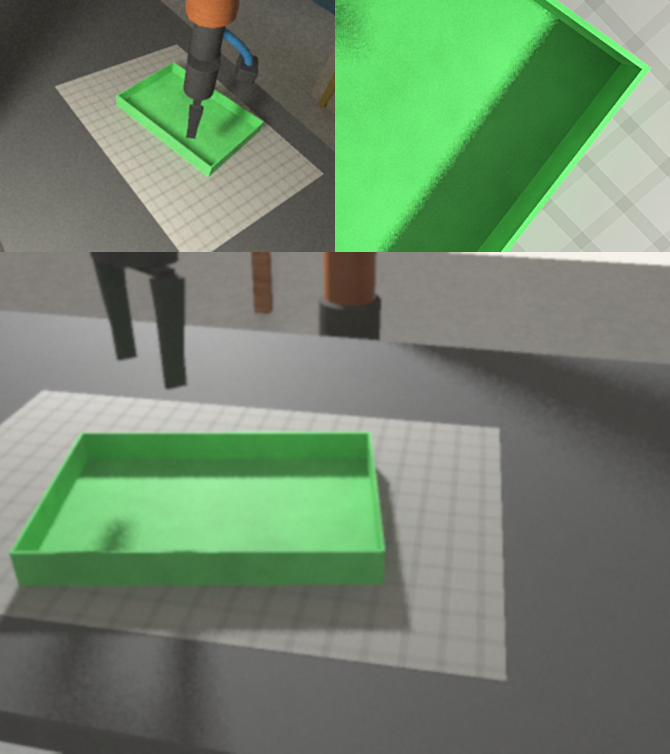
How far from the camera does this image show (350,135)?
0.696 ft

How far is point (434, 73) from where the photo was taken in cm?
20.8

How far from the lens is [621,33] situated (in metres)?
0.211

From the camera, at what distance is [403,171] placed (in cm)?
21.7
